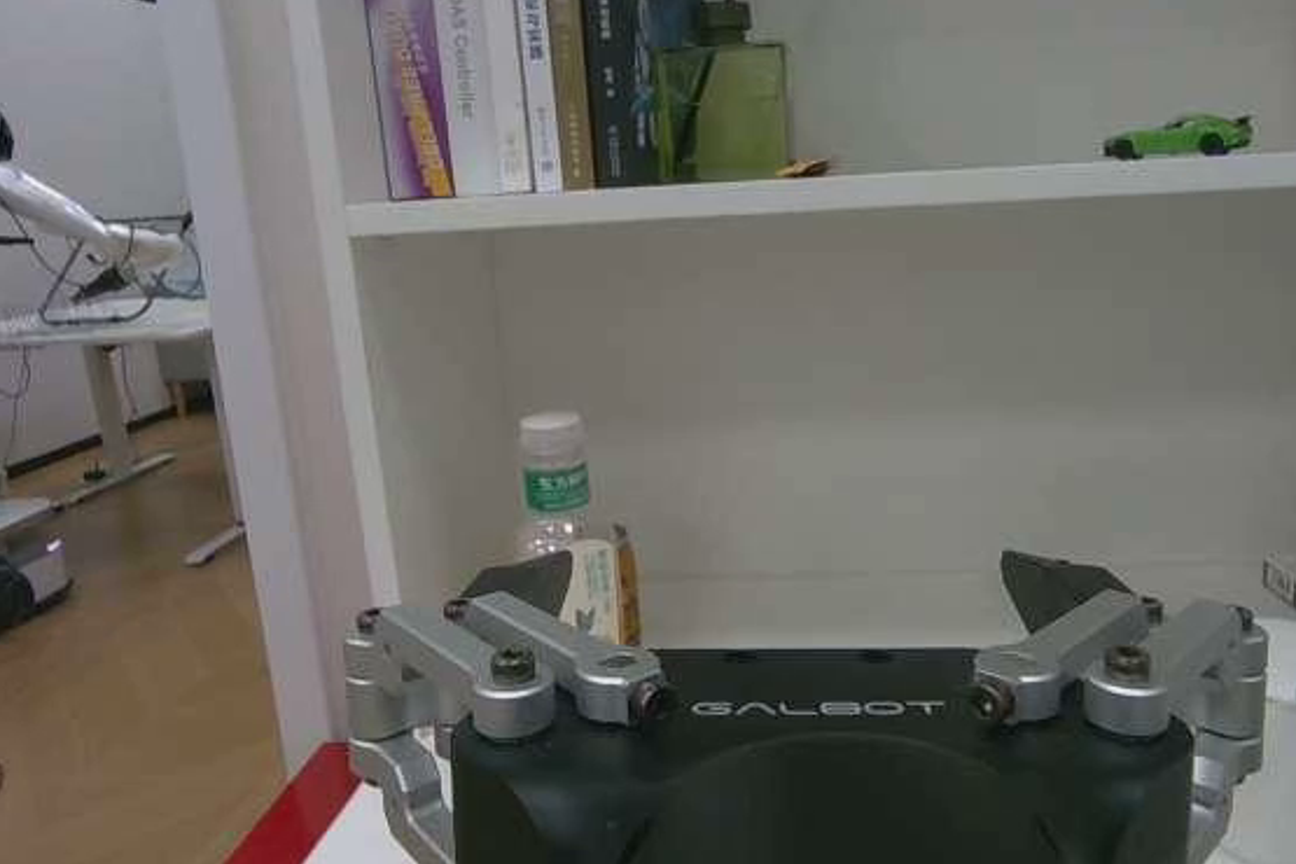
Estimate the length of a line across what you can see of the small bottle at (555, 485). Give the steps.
Actual size ≈ 4.1 cm
Endpoints: (525, 485), (590, 486)
Apparent size = sqrt((590 - 525)^2 + (486 - 485)^2) = 65 px
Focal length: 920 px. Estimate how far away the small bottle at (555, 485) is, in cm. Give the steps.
Depth = focal length * actual size / apparent size = 920 * 4.1 / 65 = 58.0 cm
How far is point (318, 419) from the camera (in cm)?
82.4
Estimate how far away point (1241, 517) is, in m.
0.773
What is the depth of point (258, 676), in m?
2.169
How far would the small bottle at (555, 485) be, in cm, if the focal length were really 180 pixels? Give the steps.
Depth = focal length * actual size / apparent size = 180 * 4.1 / 65 = 11.4 cm
